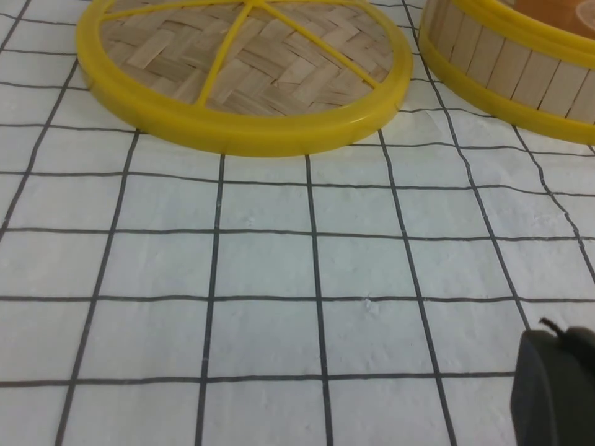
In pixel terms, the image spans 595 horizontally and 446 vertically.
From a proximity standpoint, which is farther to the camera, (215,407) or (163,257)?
(163,257)

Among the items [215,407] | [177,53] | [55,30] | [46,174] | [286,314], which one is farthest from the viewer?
[55,30]

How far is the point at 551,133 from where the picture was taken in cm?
36.0

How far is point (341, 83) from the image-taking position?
1.129ft

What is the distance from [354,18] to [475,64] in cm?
9.1

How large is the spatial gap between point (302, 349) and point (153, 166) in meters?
0.135

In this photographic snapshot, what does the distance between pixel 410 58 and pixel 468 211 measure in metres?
0.140

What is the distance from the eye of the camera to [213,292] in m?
0.250

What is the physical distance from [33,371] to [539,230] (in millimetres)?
248

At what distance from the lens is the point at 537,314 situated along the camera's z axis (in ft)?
0.839

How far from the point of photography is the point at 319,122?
0.320 metres

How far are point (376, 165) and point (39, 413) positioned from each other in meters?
0.207

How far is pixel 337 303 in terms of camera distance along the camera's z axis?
250mm

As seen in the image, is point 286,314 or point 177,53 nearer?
point 286,314

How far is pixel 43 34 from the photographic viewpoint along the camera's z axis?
1.277 ft

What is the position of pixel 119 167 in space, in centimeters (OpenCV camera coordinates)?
(-9.3, -2.9, 30.2)

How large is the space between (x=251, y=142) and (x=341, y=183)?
0.054m

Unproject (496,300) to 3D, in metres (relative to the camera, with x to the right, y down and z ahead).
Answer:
(0.094, 0.037, 0.260)

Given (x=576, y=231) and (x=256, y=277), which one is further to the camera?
(x=576, y=231)

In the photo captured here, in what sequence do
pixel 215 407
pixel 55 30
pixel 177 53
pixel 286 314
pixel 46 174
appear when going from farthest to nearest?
1. pixel 55 30
2. pixel 177 53
3. pixel 46 174
4. pixel 286 314
5. pixel 215 407

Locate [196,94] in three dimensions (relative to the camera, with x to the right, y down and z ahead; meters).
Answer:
(-0.056, -0.072, 0.321)

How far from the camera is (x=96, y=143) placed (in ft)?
1.033

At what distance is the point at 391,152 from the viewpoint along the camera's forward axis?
13.14 inches
